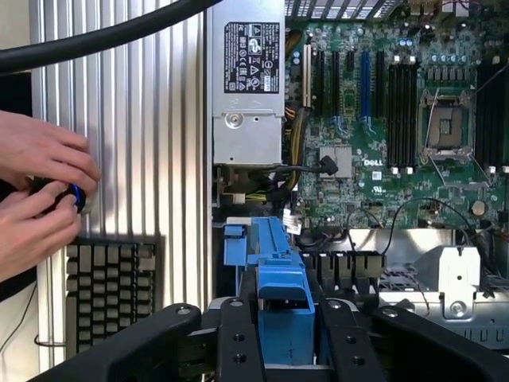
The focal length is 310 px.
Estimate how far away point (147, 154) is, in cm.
45.6
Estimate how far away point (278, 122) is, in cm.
28.8
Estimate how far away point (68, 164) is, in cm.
41.1
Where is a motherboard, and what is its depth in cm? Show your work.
Pixel: (406, 93)
Edges: (395, 18), (399, 227)
Apparent span = sqrt((399 - 395)^2 + (227 - 18)^2) = 209 px
True span ≈ 29.2 cm
Depth = focal length * true span / apparent span = 310 * 29.2 / 209 = 43.3 cm
